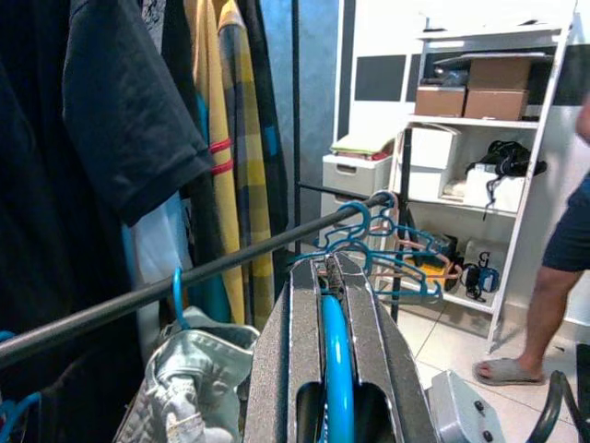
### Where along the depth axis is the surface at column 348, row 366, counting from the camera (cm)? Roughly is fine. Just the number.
7

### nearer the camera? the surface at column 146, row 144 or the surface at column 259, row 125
surface at column 146, row 144

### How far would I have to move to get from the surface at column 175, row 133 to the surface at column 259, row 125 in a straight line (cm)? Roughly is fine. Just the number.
16

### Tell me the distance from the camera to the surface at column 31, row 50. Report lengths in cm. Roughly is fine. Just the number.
36

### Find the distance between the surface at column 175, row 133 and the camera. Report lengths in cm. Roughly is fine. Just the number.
37

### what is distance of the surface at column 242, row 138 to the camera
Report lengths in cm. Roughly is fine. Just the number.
50

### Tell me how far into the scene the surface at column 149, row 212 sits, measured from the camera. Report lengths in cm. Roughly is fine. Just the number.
41

